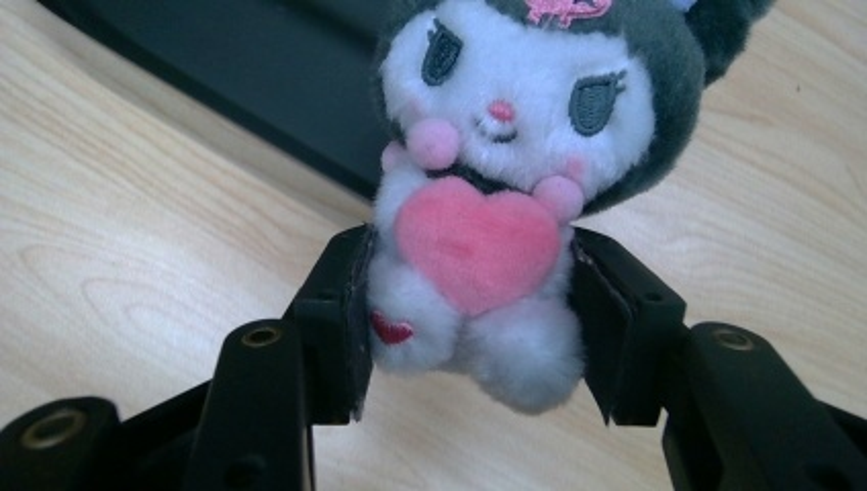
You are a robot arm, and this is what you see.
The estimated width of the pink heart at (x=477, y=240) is 2.5 centimetres.
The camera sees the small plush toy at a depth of 7.2 centimetres.
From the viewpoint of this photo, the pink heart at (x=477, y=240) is 7.1 centimetres away.
